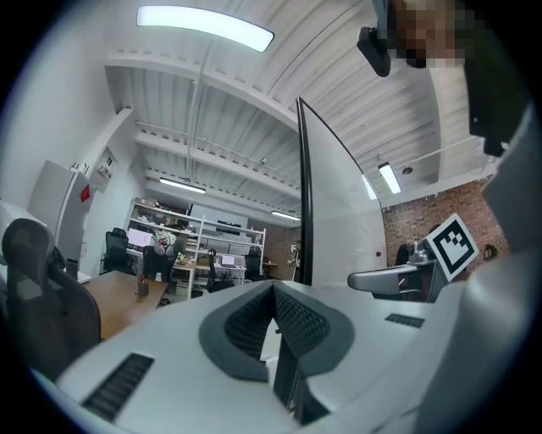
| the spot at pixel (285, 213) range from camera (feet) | 16.6 |
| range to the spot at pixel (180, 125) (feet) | 5.4 |
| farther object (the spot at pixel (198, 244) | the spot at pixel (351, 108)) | spot at pixel (198, 244) |
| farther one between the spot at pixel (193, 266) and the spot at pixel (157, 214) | spot at pixel (157, 214) |
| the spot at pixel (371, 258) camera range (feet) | 1.6 |
